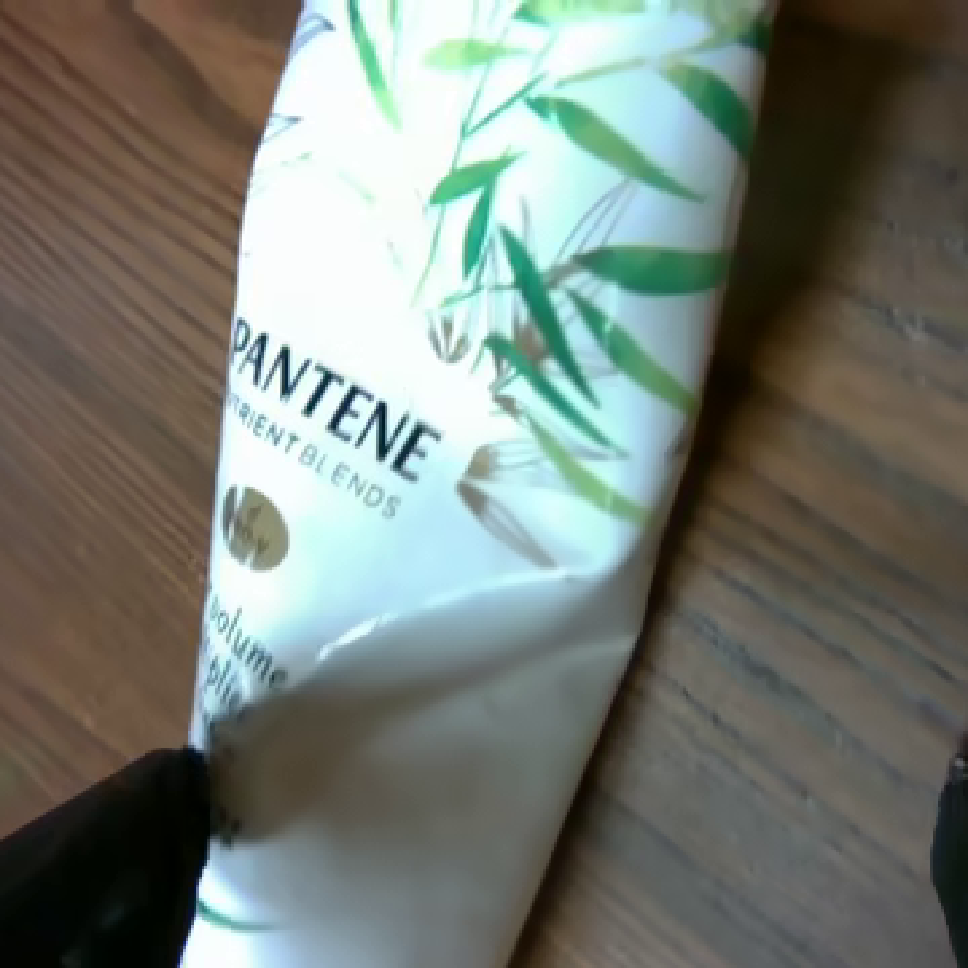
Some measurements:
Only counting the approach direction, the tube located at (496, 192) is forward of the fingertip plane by 1cm.
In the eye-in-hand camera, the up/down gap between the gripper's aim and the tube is 6cm up.
